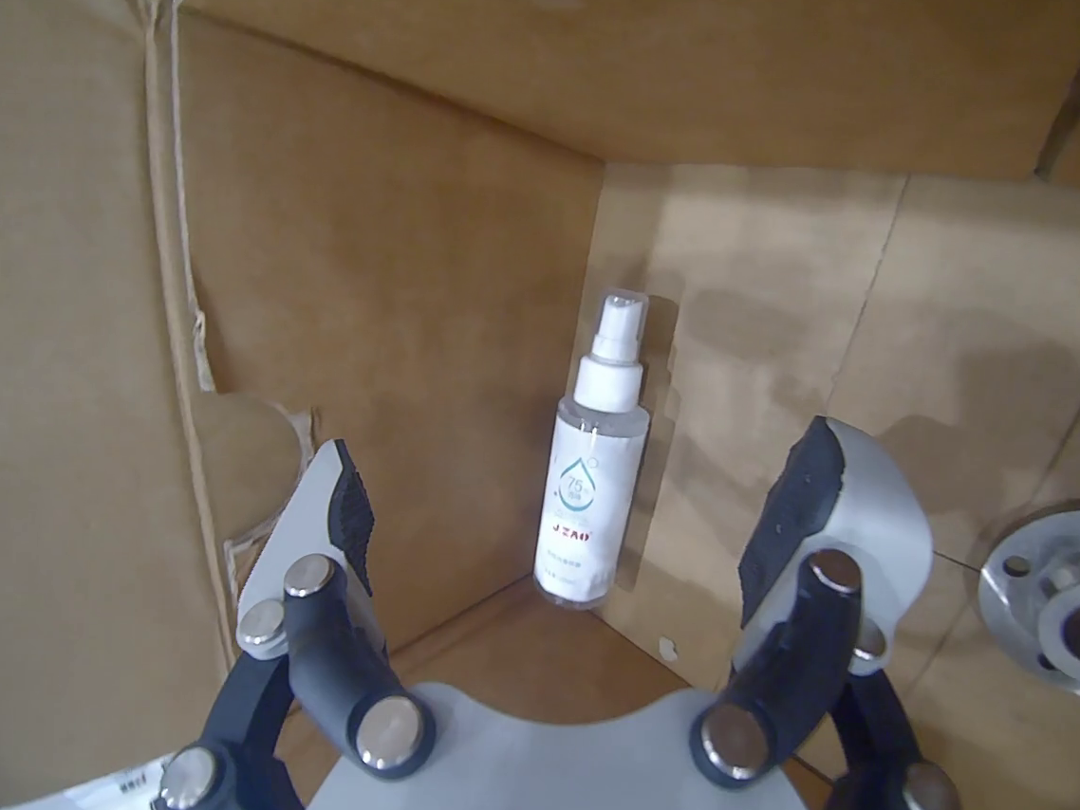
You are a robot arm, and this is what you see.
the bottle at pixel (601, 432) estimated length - 13.8 centimeters
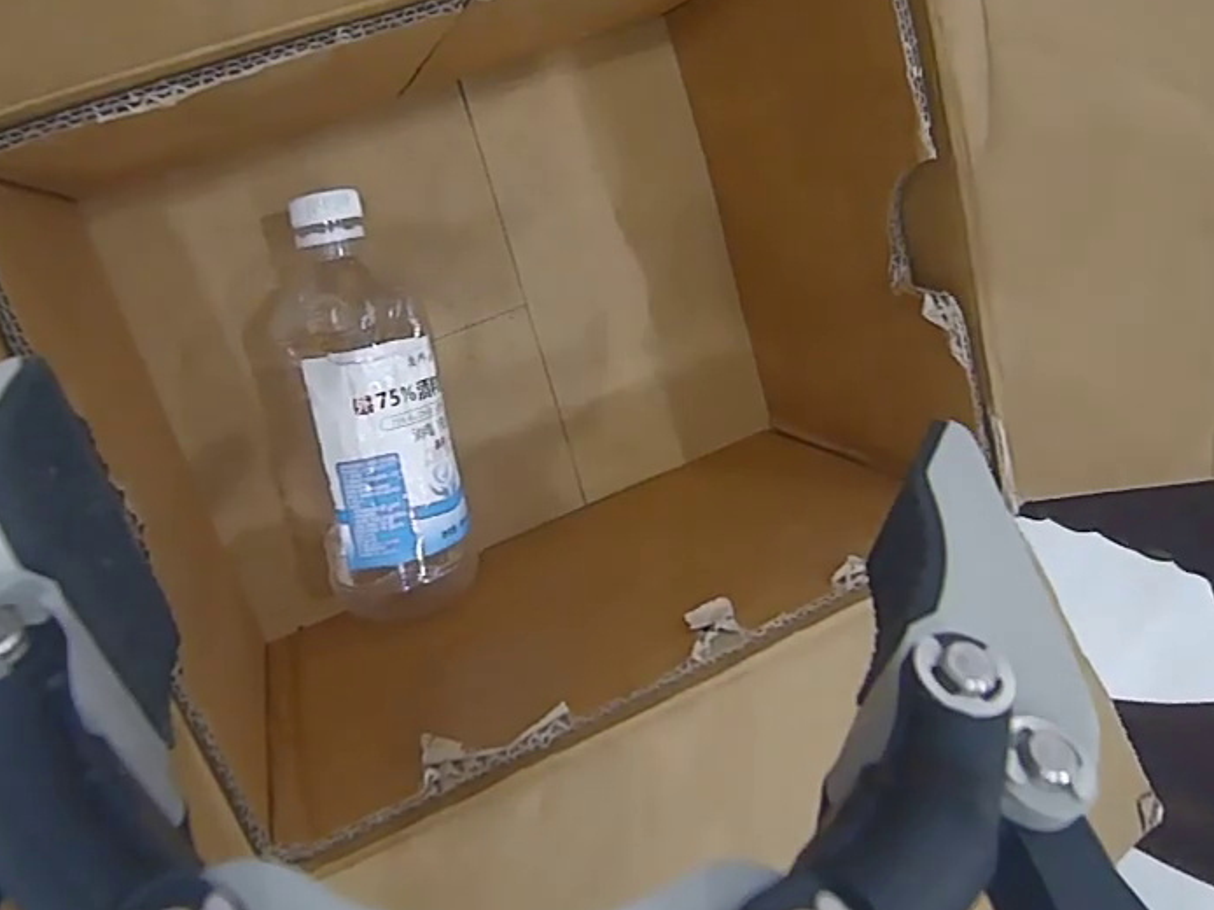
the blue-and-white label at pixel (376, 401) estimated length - 8.9 centimeters
